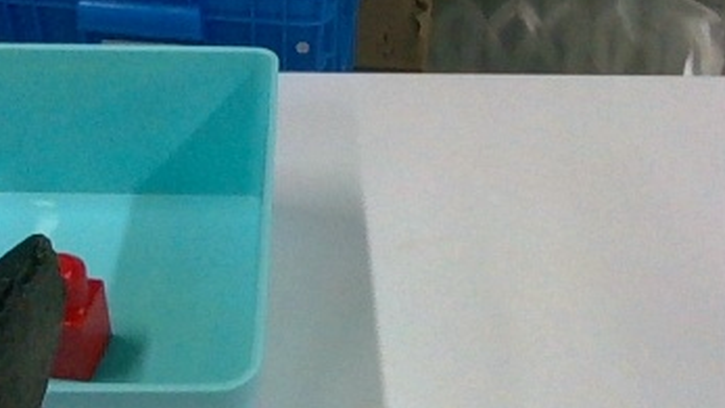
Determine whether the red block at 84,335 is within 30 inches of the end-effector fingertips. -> yes
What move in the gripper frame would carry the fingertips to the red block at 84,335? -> 4.7 inches to the left, then 8.5 inches down, then 7.8 inches forward
